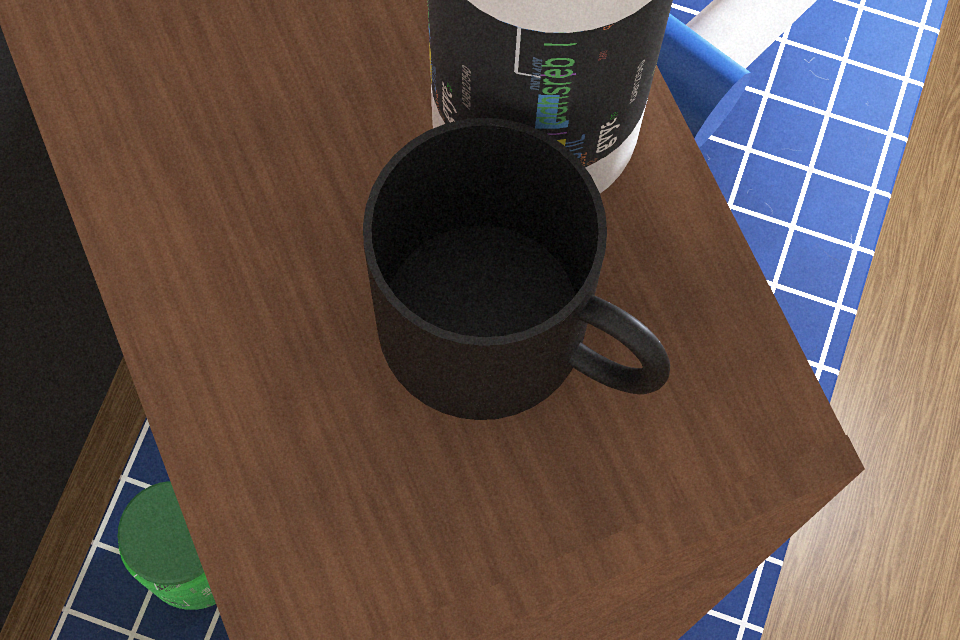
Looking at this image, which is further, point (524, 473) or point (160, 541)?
point (160, 541)

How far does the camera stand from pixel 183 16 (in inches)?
26.96

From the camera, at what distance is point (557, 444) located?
0.627 m

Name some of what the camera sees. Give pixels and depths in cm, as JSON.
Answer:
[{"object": "mug", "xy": [493, 270], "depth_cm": 64.6}]

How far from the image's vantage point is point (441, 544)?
0.614 m

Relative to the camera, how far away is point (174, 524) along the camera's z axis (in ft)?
3.836

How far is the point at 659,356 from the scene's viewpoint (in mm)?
560

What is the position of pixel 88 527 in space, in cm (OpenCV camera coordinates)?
(-54.4, 28.8, 219.6)

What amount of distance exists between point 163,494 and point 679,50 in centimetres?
56.0

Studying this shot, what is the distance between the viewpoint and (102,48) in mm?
679

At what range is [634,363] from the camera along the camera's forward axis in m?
0.638

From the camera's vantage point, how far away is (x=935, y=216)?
2357 millimetres

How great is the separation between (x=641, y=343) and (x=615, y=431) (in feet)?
0.276

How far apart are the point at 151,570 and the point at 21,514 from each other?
0.987 metres

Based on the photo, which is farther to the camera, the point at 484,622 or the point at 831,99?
the point at 831,99

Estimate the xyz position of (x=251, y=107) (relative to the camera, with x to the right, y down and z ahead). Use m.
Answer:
(-0.097, -0.090, 0.672)

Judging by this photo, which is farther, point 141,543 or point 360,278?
point 141,543

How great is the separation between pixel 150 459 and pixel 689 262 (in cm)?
76.4
